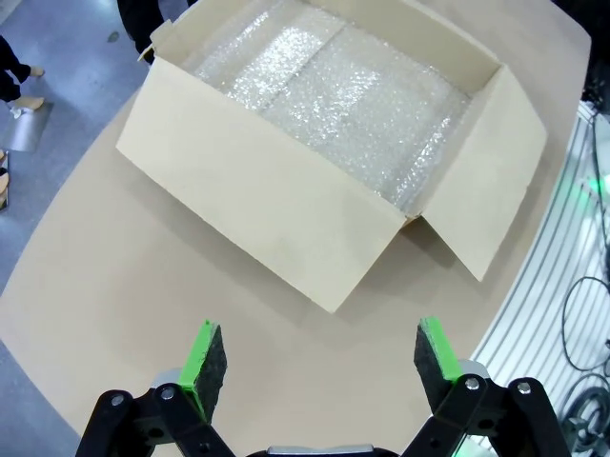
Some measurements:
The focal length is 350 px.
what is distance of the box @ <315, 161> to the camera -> approximately 325mm
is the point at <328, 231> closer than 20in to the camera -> yep
